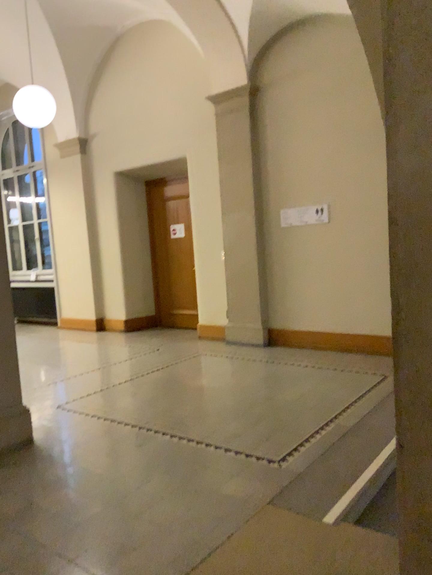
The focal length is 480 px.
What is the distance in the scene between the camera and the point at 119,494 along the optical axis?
2643 mm

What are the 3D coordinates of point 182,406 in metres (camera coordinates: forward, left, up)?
(3.99, 0.27, -1.05)

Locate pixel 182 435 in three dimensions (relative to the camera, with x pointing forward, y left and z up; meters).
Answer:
(3.40, 0.23, -1.10)

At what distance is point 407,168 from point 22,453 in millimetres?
3126

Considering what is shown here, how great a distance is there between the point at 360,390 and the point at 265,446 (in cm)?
133

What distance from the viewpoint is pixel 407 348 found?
3.95 feet

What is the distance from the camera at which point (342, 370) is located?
4906 mm

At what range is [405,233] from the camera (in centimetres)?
119

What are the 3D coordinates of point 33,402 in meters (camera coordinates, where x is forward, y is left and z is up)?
(4.25, 1.61, -1.08)

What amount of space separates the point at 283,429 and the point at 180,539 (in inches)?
55.3

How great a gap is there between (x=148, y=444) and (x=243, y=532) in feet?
3.96

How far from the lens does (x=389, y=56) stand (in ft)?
4.06

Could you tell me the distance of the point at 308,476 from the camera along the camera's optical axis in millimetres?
2701

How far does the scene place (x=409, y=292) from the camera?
1187 millimetres

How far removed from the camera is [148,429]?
3545mm

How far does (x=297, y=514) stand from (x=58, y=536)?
3.82 feet

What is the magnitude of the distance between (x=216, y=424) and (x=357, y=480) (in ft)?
4.10

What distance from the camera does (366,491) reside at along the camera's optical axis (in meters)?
2.58
